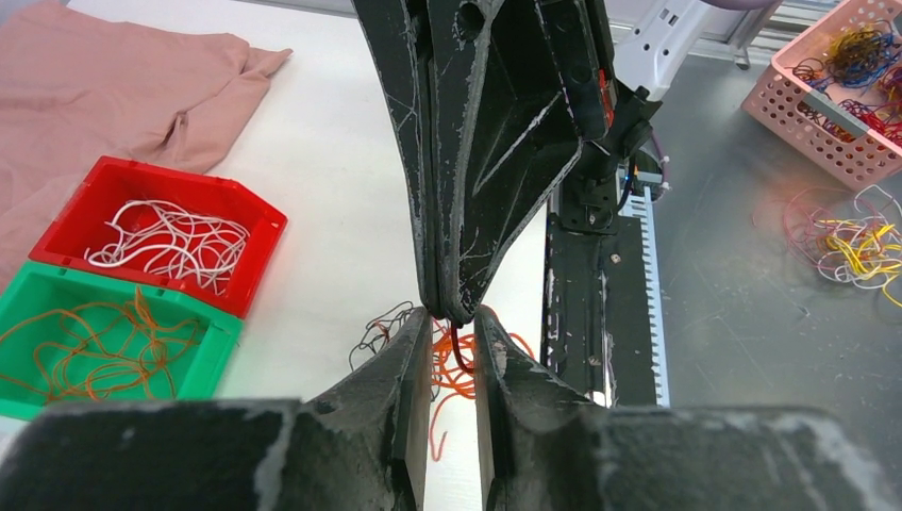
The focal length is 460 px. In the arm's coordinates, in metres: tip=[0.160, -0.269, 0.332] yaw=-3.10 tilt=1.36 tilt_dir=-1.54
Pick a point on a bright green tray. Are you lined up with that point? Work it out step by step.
Bright green tray: pixel (48, 287)
Where the gripper would land if lowered vertically: (452, 314)
Error right in the picture ~ -0.347 m
Error up in the picture ~ 0.113 m
Picture right, in the arm's axes = (cos(yaw), sin(yaw)) = (cos(-3.10), sin(-3.10)) = (-0.999, -0.042)
Picture up, in the arm's axes = (-sin(yaw), cos(yaw)) = (0.042, -0.999)
Move = error right * picture right + error up * picture up = -0.347 * (-0.999, -0.042) + 0.113 * (0.042, -0.999) = (0.351, -0.098) m
Target = tip + move = (0.160, -0.269) + (0.351, -0.098) = (0.511, -0.367) m
Distance to move = sqrt(0.351**2 + (-0.098)**2) = 0.364 m
Lined up (within 0.02 m)? 0.364 >= 0.02, so no
